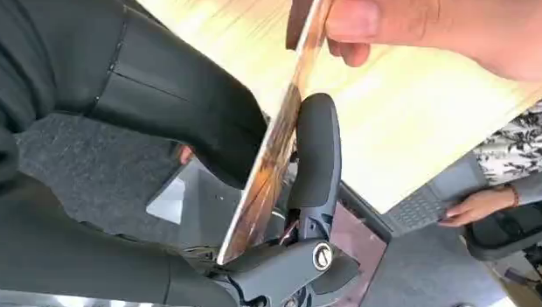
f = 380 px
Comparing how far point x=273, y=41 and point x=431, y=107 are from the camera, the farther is point x=431, y=107.
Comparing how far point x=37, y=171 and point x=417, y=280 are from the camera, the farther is point x=417, y=280.
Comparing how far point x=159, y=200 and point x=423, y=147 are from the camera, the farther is point x=159, y=200.
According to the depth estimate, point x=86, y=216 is 125.5 centimetres from the camera.
